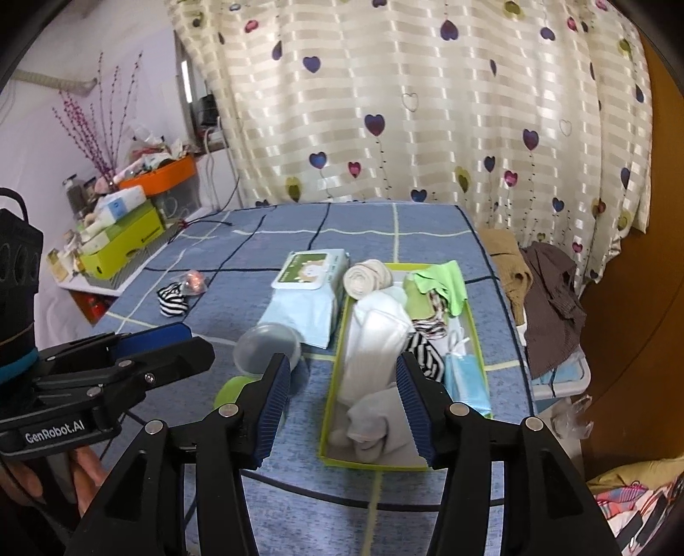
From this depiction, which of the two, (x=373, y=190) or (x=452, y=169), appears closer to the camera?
(x=452, y=169)

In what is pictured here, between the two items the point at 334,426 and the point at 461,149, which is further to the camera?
the point at 461,149

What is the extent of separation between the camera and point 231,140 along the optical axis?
593 millimetres

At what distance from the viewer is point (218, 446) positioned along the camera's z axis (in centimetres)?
5.9

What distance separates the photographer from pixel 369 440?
7.31 inches

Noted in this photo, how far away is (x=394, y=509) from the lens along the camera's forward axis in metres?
0.167

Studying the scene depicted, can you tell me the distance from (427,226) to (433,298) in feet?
0.941

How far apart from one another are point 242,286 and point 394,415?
33.9 cm

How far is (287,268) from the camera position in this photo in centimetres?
34.2

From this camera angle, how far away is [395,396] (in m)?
0.210

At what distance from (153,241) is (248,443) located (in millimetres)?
771

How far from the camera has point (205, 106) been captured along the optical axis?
2.141 feet

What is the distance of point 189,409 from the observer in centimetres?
25.7

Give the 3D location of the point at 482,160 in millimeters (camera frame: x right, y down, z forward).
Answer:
(365, -338, 551)

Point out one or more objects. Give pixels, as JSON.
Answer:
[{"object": "green tray", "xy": [473, 324]}]

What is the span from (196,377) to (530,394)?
16.01 inches

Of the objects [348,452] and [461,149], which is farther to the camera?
[461,149]

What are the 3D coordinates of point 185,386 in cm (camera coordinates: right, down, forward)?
(-20.2, 12.5, 28.2)
